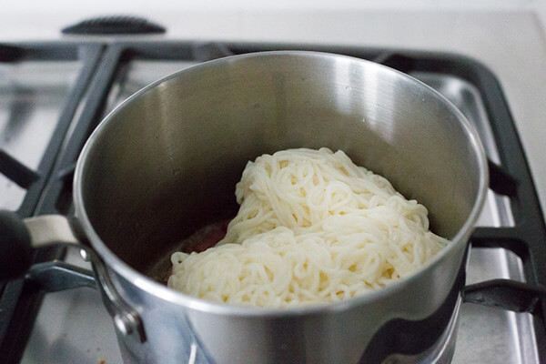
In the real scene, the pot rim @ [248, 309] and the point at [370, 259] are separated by 0.11 m, point to point.
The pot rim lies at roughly 0.33 m from the camera.
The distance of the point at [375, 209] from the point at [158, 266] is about 0.13 m.
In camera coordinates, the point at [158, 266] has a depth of 0.50 m.
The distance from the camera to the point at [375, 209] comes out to 0.46 m.
